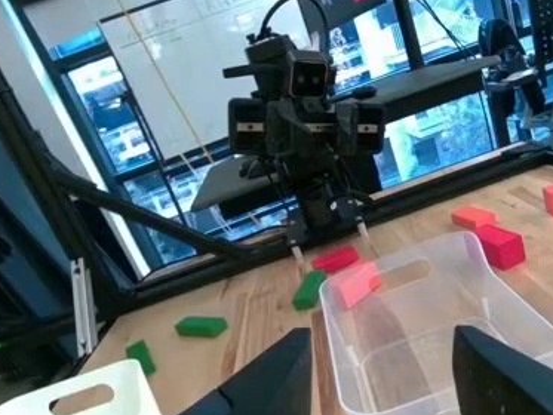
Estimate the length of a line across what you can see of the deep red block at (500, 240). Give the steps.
Physical span ≈ 5.0 cm
Edges: (494, 226), (512, 267)
Span in the image = √((512 − 494)² + (267 − 226)²) = 45 px
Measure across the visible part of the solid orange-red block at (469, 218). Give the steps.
Physical span ≈ 5.7 cm
Edges: (452, 218), (495, 218)
Span in the image = 495 − 452 = 43 px
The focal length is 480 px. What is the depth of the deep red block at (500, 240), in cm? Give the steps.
Distance from the camera = focal length × physical span / span in the image = 480 × 5.0 / 45 = 53.3 cm
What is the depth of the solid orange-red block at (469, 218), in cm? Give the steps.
Distance from the camera = focal length × physical span / span in the image = 480 × 5.7 / 43 = 63.6 cm
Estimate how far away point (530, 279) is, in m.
0.464
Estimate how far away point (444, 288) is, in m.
0.434
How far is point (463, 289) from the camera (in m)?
0.434
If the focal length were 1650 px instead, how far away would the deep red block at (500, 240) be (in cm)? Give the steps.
Distance from the camera = focal length × physical span / span in the image = 1650 × 5.0 / 45 = 183.3 cm
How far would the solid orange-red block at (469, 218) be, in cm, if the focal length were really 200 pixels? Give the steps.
Distance from the camera = focal length × physical span / span in the image = 200 × 5.7 / 43 = 26.5 cm
